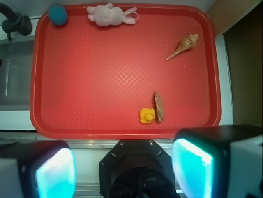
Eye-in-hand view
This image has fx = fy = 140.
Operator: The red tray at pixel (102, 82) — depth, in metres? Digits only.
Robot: 0.300
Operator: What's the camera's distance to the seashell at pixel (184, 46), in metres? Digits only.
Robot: 0.289
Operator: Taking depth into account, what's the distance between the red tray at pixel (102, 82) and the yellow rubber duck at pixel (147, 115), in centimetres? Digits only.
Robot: 12.0
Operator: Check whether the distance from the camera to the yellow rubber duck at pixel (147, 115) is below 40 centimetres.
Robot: Yes
